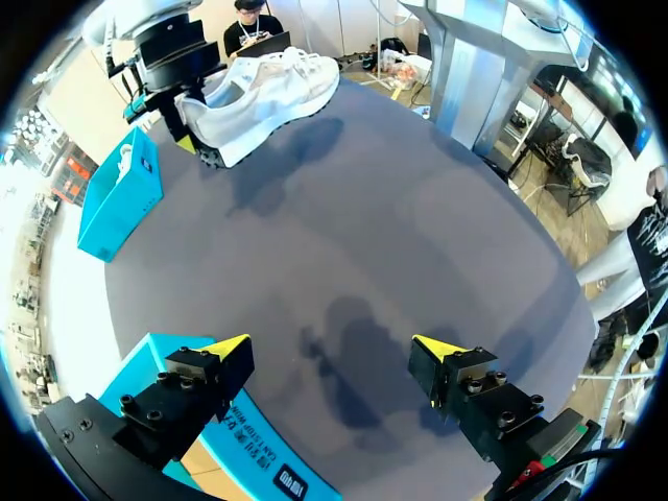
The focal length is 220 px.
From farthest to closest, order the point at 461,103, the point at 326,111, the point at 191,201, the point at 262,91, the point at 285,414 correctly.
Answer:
the point at 461,103, the point at 326,111, the point at 191,201, the point at 285,414, the point at 262,91

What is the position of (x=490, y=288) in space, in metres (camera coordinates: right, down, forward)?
(0.261, 0.055, 0.295)

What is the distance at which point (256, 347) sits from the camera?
30.7 centimetres

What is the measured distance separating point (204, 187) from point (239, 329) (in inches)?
13.11

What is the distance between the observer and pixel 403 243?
1.106 ft

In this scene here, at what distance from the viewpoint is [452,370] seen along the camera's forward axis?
6.6 centimetres

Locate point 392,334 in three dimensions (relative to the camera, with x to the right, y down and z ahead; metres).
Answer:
(0.087, 0.113, 0.294)

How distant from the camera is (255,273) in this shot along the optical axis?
1.139 feet

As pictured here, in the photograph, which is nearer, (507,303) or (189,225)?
(507,303)

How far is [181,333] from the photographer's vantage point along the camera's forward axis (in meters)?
0.32

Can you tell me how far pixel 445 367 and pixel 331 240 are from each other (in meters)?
0.29

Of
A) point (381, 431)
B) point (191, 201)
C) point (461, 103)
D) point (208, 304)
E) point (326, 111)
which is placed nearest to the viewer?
point (381, 431)

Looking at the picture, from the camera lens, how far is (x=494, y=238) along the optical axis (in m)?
0.32

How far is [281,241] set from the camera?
14.22 inches

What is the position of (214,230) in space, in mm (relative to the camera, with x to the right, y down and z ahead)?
(-230, -50, 387)

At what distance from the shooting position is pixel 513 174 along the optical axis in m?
0.93

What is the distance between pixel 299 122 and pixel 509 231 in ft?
1.72

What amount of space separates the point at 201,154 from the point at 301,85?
6.93 inches

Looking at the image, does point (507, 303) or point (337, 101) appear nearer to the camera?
point (507, 303)

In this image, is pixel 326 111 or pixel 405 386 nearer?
pixel 405 386

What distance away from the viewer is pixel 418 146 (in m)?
0.40

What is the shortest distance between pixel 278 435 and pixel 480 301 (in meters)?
0.39

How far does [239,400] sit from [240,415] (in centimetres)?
3.0
